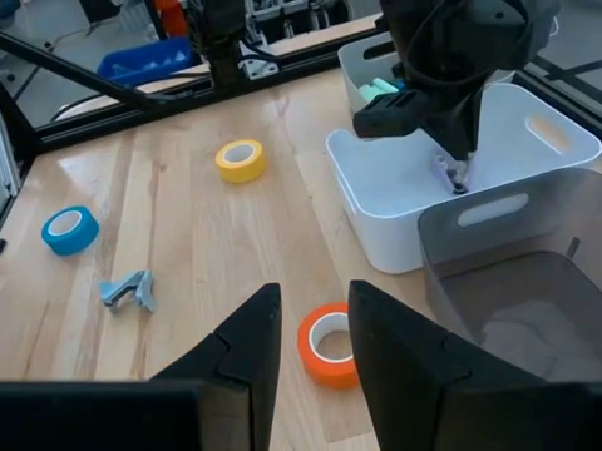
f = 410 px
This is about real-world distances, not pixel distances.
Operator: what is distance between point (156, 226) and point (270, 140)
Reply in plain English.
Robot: Around 19.8 cm.
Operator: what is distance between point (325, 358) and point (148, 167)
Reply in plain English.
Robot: Around 40.8 cm.
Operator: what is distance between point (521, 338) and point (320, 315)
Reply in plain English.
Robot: Around 14.9 cm.
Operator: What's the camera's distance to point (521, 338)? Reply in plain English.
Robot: Approximately 30.8 cm.
